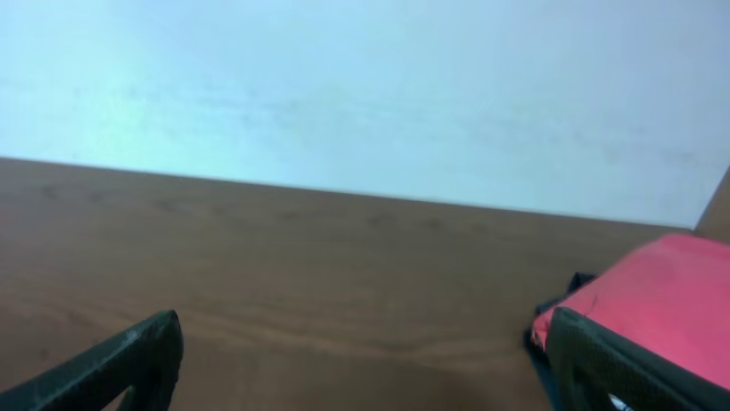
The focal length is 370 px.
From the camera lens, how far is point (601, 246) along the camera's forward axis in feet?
1.88

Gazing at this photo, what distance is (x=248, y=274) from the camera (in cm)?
44.6

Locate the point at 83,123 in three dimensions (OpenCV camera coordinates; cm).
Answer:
(-48.4, -13.9, 63.9)

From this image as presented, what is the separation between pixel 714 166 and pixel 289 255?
0.71 meters

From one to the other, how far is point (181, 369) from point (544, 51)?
0.61m

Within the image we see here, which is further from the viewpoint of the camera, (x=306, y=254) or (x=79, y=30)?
(x=79, y=30)

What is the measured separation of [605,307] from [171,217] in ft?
1.77

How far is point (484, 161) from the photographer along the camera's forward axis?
63.1cm

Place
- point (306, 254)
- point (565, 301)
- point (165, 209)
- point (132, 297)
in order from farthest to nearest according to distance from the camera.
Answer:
point (165, 209)
point (306, 254)
point (132, 297)
point (565, 301)

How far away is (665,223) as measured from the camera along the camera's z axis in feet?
2.18

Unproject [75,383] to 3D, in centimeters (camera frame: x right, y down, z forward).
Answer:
(-4.8, 3.0, 6.2)

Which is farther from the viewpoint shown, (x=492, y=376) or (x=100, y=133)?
(x=100, y=133)

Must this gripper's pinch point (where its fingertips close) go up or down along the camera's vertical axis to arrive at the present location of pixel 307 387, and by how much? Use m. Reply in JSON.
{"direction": "down", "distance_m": 0.125}

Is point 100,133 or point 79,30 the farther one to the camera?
point 100,133

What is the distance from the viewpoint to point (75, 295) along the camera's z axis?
1.289 ft

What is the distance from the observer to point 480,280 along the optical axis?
0.47 meters

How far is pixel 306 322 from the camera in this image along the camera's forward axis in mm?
387

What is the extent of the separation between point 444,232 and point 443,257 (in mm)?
69

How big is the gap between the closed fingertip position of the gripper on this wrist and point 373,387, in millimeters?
263

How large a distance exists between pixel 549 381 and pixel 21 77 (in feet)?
2.86

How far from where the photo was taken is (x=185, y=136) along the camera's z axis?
0.64m

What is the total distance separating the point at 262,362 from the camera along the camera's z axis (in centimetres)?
33.9

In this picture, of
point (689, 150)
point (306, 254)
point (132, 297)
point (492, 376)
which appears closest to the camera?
point (492, 376)

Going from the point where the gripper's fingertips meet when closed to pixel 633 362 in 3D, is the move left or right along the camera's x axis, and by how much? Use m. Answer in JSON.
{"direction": "right", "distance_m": 0.049}

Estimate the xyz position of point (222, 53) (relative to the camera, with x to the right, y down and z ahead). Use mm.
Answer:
(-216, -235, 574)

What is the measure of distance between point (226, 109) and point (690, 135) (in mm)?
759

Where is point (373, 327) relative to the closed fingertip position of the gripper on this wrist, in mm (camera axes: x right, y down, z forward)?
(13, 94, 293)
